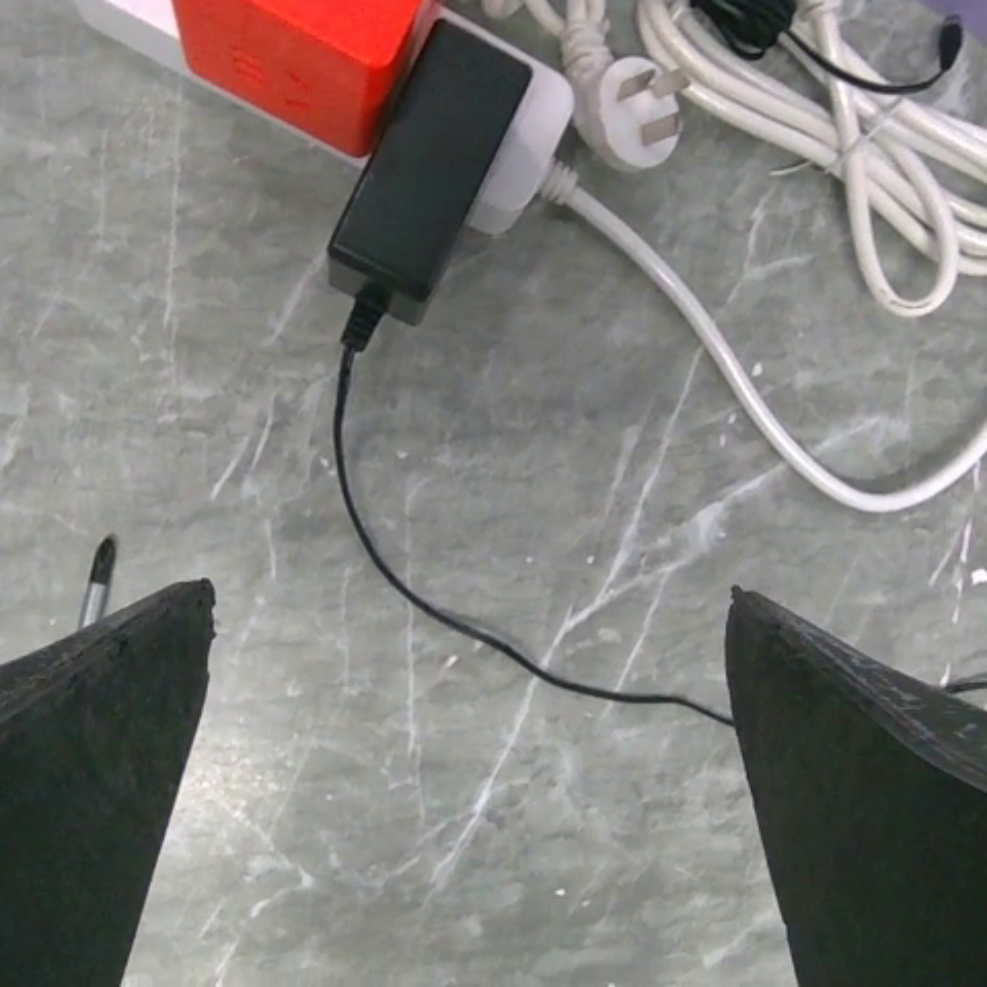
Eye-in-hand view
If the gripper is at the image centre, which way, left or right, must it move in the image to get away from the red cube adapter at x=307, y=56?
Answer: Right
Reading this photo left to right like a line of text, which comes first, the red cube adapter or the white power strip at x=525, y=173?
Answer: The red cube adapter
